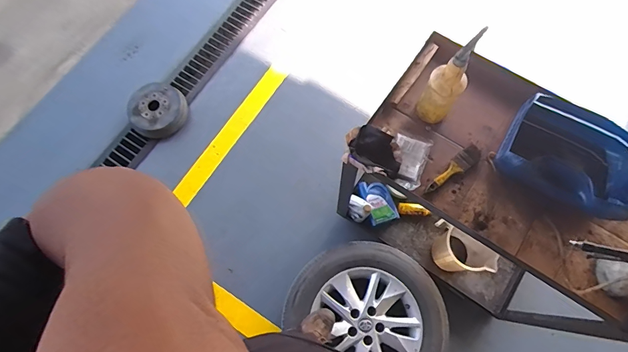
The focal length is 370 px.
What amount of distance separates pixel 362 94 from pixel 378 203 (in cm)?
76.0

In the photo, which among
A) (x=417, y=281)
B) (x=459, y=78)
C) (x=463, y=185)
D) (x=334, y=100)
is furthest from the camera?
(x=334, y=100)

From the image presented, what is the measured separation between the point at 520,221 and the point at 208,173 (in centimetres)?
132.4

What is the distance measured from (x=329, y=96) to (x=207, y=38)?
735 mm

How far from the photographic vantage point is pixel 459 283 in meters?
1.572

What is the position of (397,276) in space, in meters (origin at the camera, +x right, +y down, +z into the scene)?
(0.333, 0.399, 1.478)

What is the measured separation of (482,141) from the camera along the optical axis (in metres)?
0.987

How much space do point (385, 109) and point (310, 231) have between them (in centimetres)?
85.6

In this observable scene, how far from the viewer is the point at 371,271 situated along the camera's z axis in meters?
1.486

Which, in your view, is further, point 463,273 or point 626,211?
point 463,273

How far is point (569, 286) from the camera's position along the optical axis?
2.842ft

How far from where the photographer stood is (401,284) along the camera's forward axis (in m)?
1.474

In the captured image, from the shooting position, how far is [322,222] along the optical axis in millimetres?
1723

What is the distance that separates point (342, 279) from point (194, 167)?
0.860 metres

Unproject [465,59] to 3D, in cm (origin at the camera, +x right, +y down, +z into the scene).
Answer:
(32.2, -24.8, 79.2)

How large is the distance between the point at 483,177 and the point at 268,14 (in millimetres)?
1595

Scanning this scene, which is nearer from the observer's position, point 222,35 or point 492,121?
point 492,121

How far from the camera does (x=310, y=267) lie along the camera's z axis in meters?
1.476

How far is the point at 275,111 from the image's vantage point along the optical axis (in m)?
1.841

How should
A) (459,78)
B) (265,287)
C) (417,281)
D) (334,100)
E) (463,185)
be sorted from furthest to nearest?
(334,100) > (265,287) > (417,281) > (463,185) > (459,78)

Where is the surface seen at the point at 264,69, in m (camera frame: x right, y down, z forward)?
(-0.261, -0.566, 1.976)

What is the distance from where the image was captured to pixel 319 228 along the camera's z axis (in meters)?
1.719

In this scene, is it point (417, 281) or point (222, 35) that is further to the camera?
point (222, 35)
